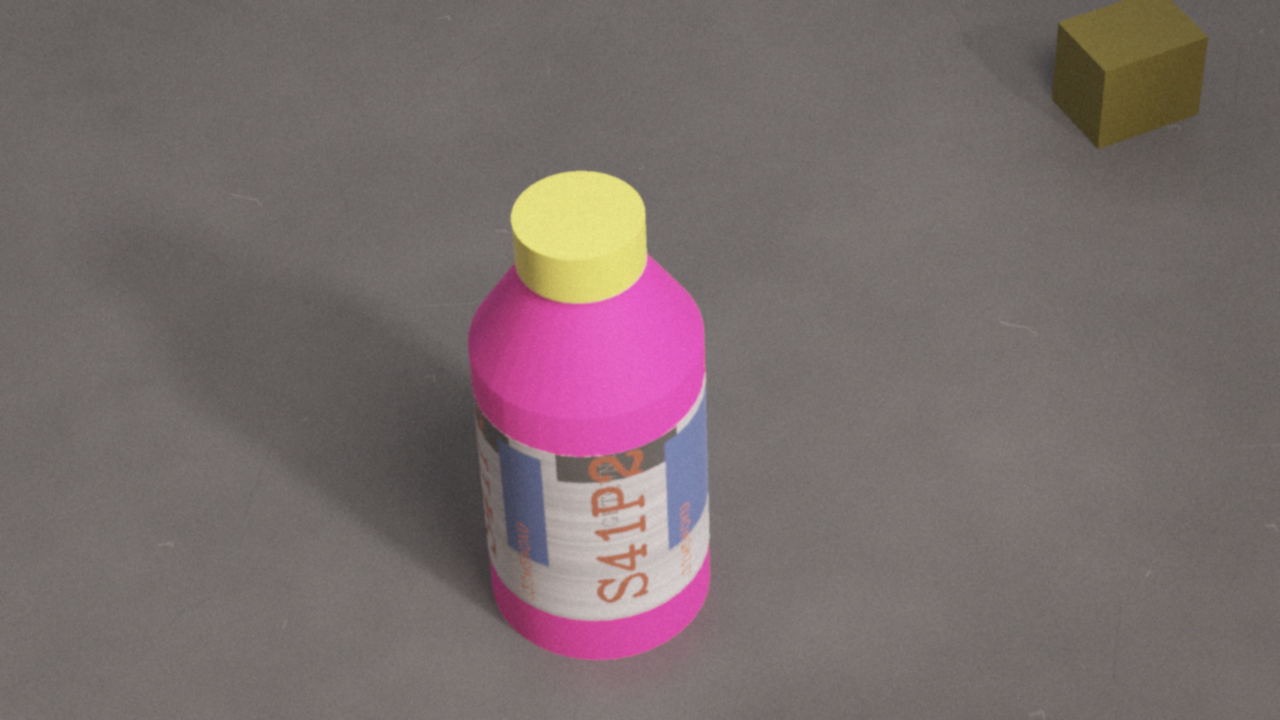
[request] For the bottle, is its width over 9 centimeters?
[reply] No.
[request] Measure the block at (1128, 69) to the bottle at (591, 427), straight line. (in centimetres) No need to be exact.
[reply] 25
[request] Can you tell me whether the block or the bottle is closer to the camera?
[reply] bottle
